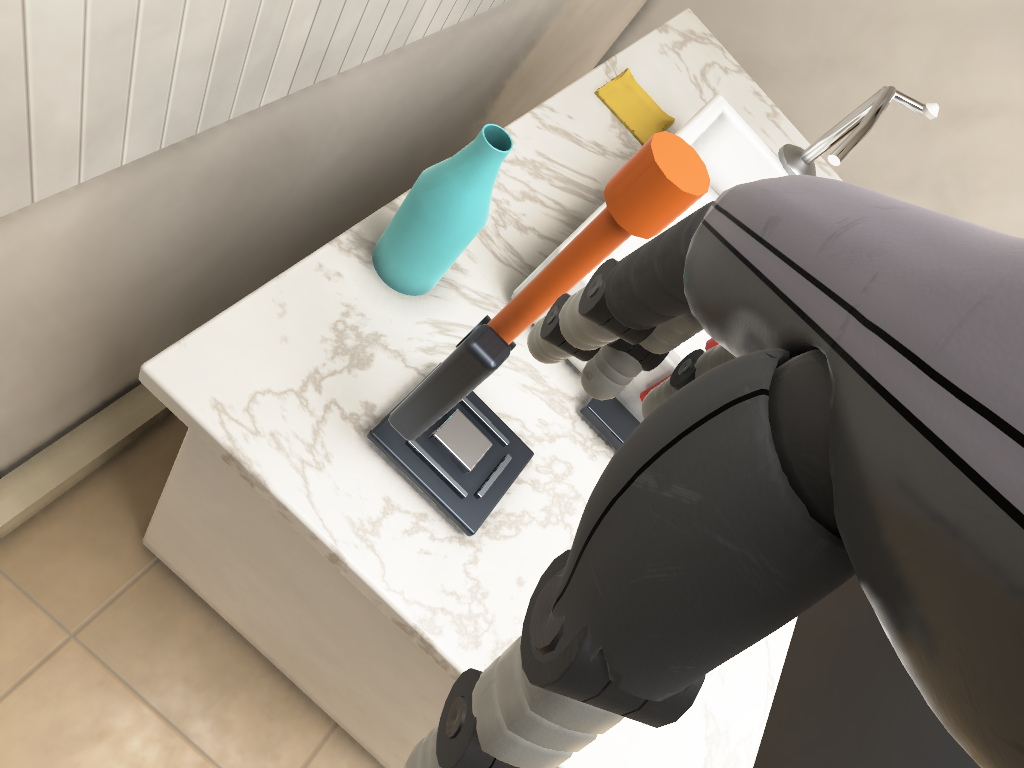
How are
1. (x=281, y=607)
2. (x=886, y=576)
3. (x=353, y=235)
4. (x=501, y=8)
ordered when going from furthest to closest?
(x=501, y=8) → (x=281, y=607) → (x=353, y=235) → (x=886, y=576)

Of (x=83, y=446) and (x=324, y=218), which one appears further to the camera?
(x=324, y=218)

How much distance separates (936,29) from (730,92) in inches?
40.74

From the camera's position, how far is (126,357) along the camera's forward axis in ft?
4.17

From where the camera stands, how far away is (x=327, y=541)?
67.8 cm

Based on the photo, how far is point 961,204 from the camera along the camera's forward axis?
233.2 centimetres

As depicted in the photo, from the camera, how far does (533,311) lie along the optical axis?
0.58 metres

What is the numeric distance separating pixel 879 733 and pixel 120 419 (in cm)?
173.1

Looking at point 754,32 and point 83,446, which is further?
point 754,32

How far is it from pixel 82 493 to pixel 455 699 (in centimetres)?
150.7

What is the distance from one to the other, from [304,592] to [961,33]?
2407mm

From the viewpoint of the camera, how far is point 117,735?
123.2 cm

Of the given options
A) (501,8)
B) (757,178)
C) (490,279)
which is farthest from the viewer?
(501,8)

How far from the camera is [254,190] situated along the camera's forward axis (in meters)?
1.13

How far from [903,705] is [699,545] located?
69.68 inches

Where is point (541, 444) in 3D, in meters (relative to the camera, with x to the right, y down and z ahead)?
(0.038, 0.077, 0.866)

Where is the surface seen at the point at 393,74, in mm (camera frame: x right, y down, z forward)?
(-208, -544, 1197)

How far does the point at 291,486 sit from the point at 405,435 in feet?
0.43

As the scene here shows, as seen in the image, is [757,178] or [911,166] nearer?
[757,178]

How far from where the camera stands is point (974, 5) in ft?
6.61

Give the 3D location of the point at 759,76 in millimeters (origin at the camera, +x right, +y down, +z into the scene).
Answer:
(880, -1093, 2421)

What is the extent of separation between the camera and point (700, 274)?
0.11 meters

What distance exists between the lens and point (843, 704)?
1.60 meters
